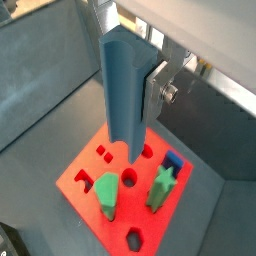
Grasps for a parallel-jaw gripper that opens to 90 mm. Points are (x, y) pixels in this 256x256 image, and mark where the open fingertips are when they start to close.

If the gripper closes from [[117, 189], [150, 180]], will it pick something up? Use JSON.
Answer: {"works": false, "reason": "finger_hits_object"}

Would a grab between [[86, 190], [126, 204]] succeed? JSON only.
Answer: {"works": true}

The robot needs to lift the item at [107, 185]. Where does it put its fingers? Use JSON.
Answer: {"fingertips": [[90, 201], [125, 190]]}

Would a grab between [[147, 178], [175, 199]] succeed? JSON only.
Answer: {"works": true}

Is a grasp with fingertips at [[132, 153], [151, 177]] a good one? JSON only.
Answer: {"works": false, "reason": "finger_hits_object"}

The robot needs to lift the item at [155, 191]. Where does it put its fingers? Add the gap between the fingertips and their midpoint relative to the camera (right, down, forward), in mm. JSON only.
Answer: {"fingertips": [[148, 173], [175, 199]], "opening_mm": 57, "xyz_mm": [66, 78, 281]}

